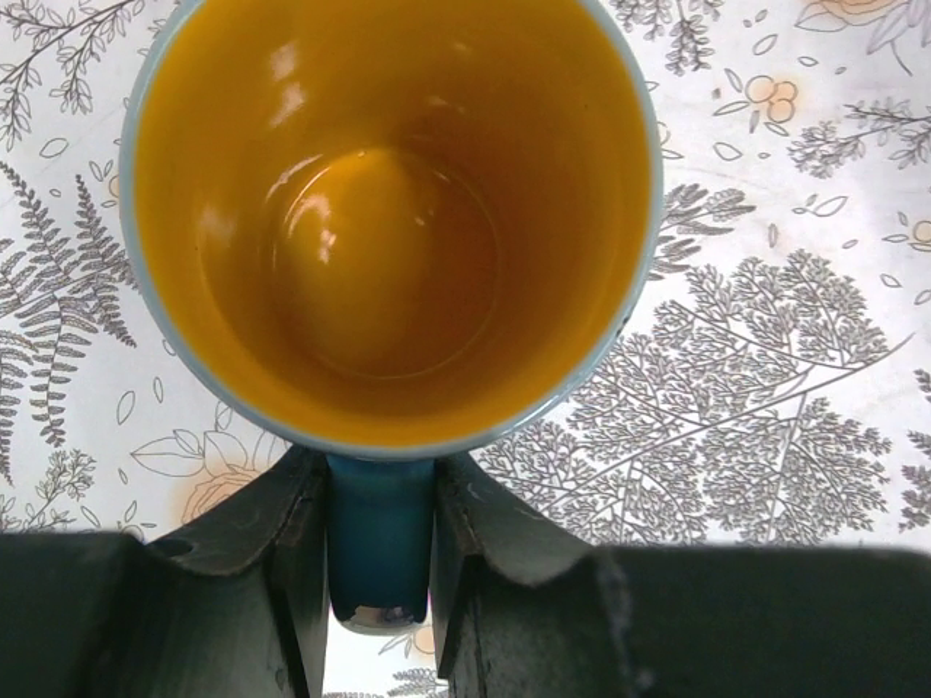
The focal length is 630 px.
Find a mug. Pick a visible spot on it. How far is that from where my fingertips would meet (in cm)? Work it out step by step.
Where the fingertips would meet: at (380, 434), depth ≈ 14.9 cm
Mug: at (389, 173), depth ≈ 13.9 cm
Ahead = object depth - fingertip depth = 13.9 - 14.9 = -1.0 cm
Right of the fingertips ≈ 0.2 cm
Down from the fingertips ≈ -5.9 cm
Distance = √(ahead² + right² + down²) = √((-1.0)² + 0.2² + (-5.9)²) = 6.0 cm
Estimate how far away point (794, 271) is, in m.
0.206
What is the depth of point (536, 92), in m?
0.109
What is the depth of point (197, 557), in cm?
6.9
